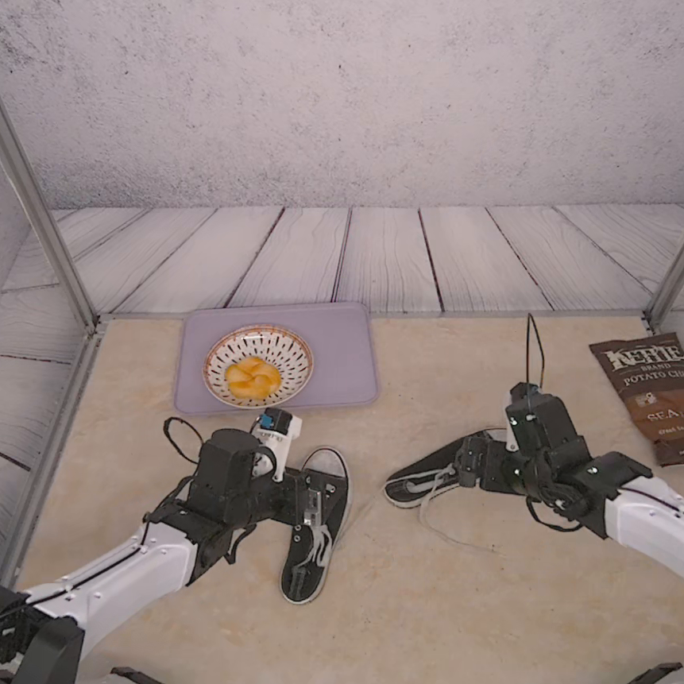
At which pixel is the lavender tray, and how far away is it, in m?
(235, 359), 1.145 m
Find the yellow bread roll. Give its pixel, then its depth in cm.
(253, 378), 108.1 cm
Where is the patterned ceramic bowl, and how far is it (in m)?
(256, 365), 1.104 m
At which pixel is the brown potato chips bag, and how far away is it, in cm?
(654, 373), 109.7 cm
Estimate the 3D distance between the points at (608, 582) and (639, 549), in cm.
35.1
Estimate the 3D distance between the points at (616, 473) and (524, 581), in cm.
34.0
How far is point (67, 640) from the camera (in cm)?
43.4
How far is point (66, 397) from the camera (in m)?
1.164
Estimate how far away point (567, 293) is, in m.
1.237
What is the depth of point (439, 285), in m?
1.208
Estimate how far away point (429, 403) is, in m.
1.103
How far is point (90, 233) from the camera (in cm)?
112.1
